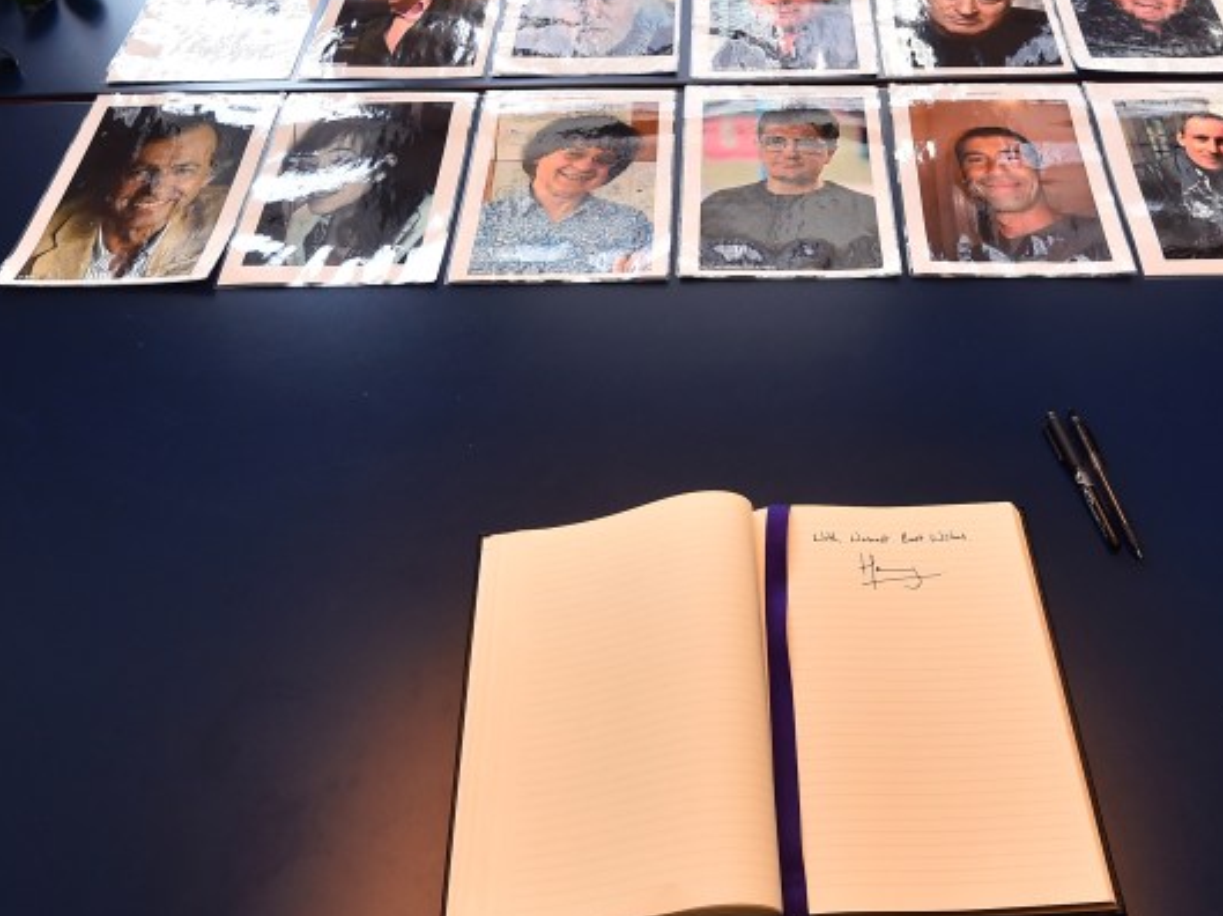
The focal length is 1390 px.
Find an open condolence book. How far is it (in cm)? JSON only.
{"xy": [692, 725], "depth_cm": 89.3}
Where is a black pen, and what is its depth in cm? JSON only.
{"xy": [1106, 479], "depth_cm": 103.7}
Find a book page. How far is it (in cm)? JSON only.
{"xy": [616, 729], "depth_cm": 90.5}
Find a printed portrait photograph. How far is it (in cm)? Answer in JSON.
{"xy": [1219, 181], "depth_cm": 126.0}
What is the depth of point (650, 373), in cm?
112.6
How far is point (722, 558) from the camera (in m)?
0.97
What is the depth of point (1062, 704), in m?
0.92
